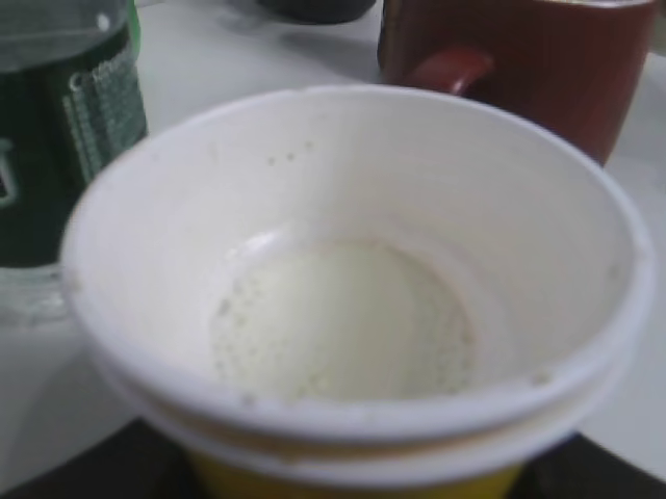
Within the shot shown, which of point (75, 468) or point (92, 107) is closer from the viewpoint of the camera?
point (75, 468)

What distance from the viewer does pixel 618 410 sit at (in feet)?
0.45

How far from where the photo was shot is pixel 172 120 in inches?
9.25

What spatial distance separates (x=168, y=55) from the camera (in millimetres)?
286

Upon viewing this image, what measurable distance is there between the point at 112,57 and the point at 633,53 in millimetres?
148

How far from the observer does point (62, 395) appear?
0.426 ft

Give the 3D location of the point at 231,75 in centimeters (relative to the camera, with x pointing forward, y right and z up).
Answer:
(27.4, -5.4, 8.4)

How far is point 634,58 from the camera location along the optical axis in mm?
159

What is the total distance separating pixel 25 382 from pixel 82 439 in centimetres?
2.4

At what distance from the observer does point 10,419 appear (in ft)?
0.41

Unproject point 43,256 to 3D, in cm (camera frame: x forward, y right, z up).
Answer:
(12.9, -7.3, -0.6)

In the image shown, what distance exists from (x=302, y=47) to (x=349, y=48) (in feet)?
0.09

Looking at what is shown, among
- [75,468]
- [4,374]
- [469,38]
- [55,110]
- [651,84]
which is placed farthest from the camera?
[651,84]

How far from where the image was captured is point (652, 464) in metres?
0.13

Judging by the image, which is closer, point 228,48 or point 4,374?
point 4,374

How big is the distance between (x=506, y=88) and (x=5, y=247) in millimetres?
143

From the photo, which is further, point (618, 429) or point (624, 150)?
point (624, 150)

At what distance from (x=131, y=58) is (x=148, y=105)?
125mm

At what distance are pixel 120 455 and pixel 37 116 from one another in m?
0.07

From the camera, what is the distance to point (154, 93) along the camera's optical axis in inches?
9.96

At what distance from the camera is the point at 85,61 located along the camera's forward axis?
0.359 feet

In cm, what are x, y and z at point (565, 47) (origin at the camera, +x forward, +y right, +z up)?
(14.8, 6.7, 5.3)

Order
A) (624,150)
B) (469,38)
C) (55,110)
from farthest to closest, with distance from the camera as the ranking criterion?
1. (624,150)
2. (469,38)
3. (55,110)
